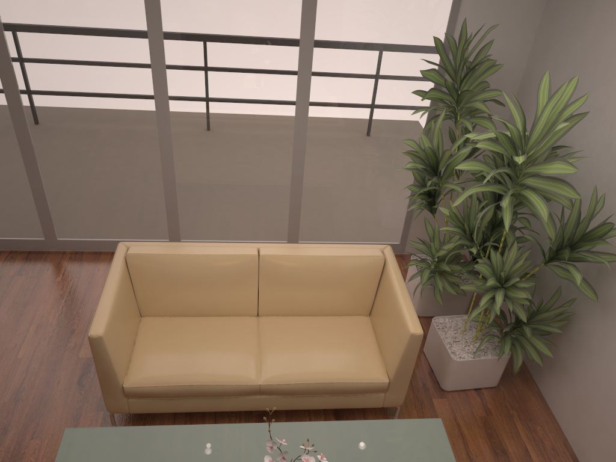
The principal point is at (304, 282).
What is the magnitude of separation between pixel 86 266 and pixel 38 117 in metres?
1.21

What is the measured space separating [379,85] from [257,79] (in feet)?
2.93

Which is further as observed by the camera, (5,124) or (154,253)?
(5,124)

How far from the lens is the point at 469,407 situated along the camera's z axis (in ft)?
11.6

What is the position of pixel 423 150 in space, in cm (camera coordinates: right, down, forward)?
(77, -84, 340)

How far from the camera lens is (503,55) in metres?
3.84

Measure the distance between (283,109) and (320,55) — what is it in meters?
0.46

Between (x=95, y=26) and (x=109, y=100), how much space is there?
49cm

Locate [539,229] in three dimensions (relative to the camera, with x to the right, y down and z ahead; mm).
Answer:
(1645, -371, 3713)

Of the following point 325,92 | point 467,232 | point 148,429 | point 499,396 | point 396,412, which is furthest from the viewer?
point 325,92

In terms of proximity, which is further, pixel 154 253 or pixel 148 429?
pixel 154 253

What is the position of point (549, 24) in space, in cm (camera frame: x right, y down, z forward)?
(166, -175, 360)

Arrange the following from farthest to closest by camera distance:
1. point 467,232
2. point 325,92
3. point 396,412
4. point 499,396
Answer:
point 325,92 → point 499,396 → point 396,412 → point 467,232

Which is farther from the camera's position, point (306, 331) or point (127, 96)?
point (127, 96)

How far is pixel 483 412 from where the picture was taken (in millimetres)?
3504

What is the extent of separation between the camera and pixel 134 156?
13.4ft

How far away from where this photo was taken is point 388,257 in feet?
11.3

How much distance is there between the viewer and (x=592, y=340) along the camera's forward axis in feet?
10.3

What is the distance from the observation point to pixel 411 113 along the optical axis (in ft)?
13.3

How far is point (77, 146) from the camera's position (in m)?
3.99

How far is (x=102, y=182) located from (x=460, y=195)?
279 centimetres

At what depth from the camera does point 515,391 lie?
367cm

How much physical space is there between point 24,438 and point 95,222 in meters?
1.91
